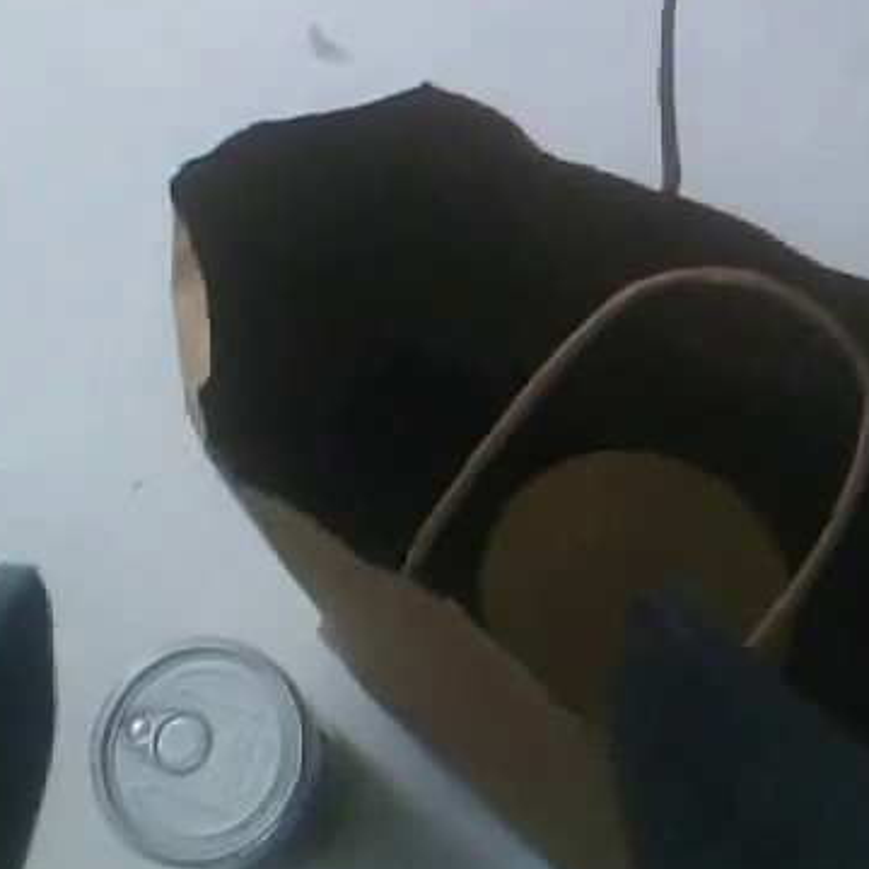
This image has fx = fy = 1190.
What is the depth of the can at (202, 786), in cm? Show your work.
Physical size ≈ 7.0 cm
Edges: (193, 867), (221, 640)
Size in pixels = √((221 - 193)² + (867 - 640)²) = 229 px
Depth = focal length · physical size / size in pixels = 1190 · 7.0 / 229 = 36.4 cm
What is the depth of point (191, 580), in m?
0.554
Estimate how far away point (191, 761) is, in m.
0.385
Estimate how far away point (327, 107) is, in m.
0.668
